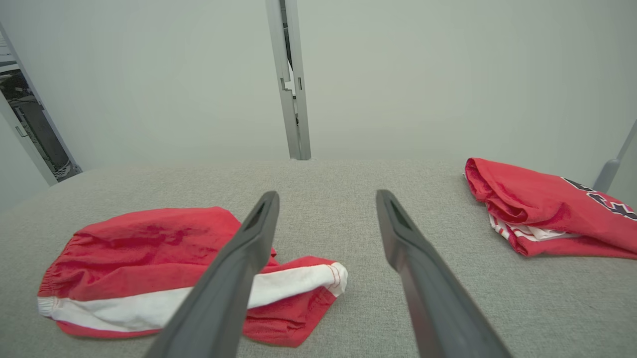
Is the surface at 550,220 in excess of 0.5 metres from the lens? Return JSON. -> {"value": false}
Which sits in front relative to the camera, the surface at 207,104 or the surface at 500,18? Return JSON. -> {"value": "surface at 500,18"}
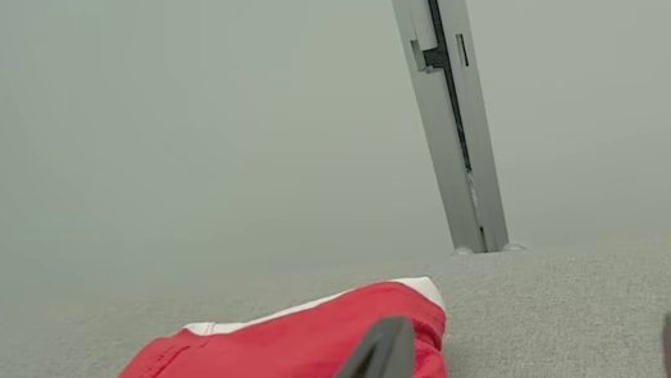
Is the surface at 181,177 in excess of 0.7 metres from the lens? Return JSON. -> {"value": true}
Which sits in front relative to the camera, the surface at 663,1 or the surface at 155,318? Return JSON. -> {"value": "surface at 155,318"}
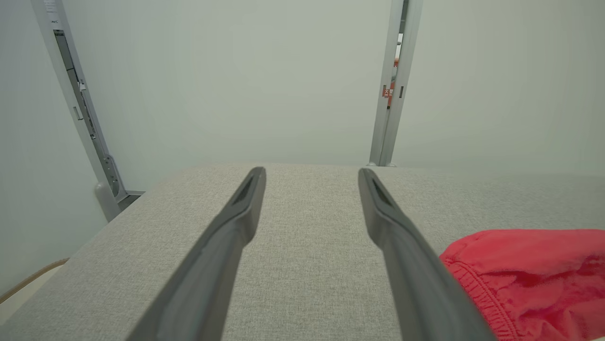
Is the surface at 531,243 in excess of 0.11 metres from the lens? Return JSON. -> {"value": true}
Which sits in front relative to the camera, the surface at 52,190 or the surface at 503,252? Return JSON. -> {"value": "surface at 503,252"}
